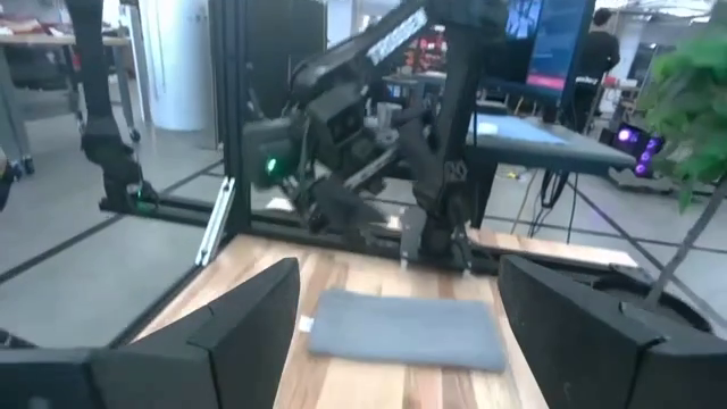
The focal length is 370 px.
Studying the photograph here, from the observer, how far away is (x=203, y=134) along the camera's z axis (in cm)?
430.7

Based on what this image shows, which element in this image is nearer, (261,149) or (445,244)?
(261,149)

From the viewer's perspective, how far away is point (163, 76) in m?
3.834

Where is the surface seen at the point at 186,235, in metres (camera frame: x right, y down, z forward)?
(-1.115, 0.183, 2.303)

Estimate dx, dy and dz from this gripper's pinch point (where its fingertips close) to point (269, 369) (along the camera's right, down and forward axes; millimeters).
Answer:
(-32, 19, -25)

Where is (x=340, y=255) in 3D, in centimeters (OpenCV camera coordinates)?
(-4.3, 8.5, 64.8)

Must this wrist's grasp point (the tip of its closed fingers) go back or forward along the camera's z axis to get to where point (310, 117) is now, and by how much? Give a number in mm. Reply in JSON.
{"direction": "forward", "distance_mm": 279}

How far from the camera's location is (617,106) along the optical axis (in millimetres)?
4415

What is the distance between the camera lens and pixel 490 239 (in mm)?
754

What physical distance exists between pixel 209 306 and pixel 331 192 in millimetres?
291

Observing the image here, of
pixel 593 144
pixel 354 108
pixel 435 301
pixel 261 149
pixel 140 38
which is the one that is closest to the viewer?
pixel 354 108

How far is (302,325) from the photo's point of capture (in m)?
0.480

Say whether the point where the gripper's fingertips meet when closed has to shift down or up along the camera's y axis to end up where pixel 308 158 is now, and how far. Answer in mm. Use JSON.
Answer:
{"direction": "up", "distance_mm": 70}

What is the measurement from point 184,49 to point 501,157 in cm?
381.6

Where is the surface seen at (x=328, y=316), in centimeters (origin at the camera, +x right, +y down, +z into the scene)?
(-4.7, 14.3, 48.2)

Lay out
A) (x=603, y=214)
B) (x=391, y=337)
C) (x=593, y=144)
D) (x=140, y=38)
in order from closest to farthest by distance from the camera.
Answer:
(x=391, y=337) → (x=593, y=144) → (x=603, y=214) → (x=140, y=38)

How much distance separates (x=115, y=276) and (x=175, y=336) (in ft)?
7.326

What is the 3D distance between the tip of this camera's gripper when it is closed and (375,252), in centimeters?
54.5

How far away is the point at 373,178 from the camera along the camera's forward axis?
1.293 ft

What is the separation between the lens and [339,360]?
43.5 centimetres

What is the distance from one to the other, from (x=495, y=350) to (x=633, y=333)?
0.433 m

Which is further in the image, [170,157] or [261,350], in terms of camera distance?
[170,157]

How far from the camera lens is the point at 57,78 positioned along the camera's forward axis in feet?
11.194

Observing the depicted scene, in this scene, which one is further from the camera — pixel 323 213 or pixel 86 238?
pixel 86 238

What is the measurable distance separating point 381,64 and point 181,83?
162.34 inches

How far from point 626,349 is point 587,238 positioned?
3.341m

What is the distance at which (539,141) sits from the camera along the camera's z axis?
3.337ft
